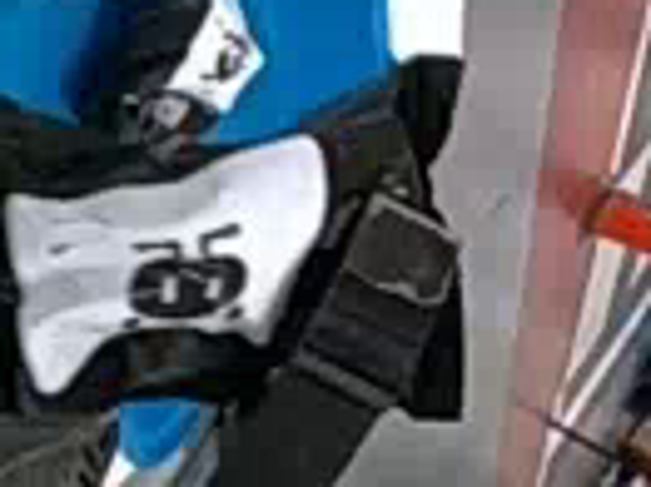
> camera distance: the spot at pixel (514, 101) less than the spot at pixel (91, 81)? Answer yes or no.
No
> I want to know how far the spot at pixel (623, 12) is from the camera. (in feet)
12.9 feet
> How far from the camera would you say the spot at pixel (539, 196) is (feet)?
13.8 feet
